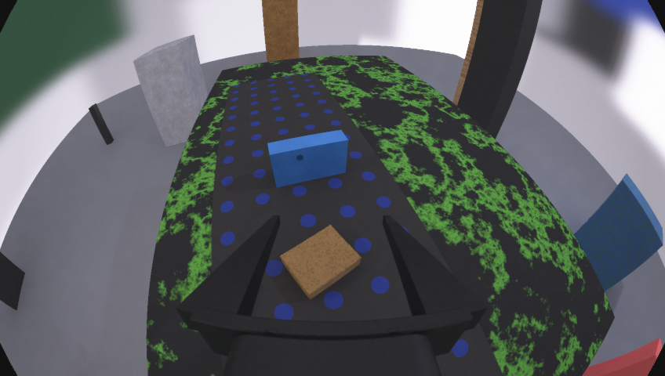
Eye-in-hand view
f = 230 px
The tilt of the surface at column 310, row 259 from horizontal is 0°.
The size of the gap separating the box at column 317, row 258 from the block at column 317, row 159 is 7.6 centimeters.
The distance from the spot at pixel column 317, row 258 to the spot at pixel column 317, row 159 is 11.1 centimeters.
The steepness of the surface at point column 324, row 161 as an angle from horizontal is 90°.
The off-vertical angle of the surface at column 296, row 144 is 90°.
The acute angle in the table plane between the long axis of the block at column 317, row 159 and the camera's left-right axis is 18°.
